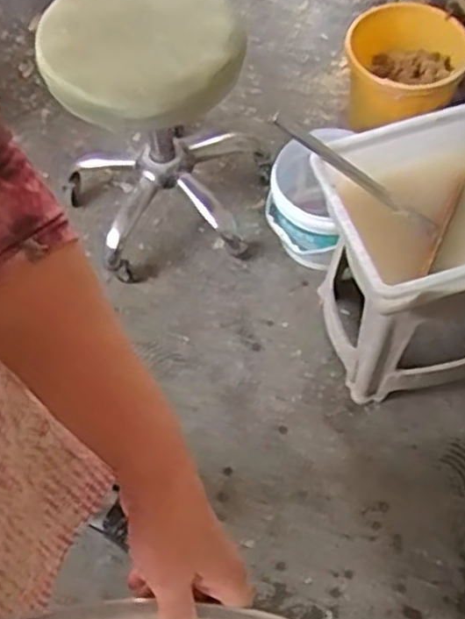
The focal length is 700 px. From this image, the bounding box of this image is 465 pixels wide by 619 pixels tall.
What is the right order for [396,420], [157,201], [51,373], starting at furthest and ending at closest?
[157,201], [396,420], [51,373]

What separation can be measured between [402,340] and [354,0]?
3.564 feet

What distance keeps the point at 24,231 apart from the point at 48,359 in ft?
0.241

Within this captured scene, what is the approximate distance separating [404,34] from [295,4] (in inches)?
21.08

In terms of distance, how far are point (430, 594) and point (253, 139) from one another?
982 millimetres

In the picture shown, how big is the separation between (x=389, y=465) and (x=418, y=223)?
1.436ft

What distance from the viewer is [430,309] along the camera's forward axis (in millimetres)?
1042

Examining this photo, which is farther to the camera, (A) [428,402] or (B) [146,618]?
(A) [428,402]

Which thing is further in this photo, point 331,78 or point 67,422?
point 331,78

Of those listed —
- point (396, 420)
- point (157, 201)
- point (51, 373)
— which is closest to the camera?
point (51, 373)

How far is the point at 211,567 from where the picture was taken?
0.402 meters

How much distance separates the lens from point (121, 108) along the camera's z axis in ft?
3.678

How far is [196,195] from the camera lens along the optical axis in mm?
1395

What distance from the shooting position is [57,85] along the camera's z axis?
1177 mm

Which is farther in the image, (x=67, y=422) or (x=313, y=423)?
(x=313, y=423)

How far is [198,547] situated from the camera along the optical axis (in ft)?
1.299

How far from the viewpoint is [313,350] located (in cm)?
131.9

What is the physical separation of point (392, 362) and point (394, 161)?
332 mm

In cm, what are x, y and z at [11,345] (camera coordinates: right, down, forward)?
(-12.4, 2.1, 39.8)

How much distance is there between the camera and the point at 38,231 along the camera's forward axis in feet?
1.244

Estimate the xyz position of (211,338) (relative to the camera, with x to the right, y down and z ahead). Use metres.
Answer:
(-0.042, 0.061, 1.380)

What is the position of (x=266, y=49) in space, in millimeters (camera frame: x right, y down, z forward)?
(88, -657, 1829)

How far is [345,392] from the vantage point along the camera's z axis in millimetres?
1278
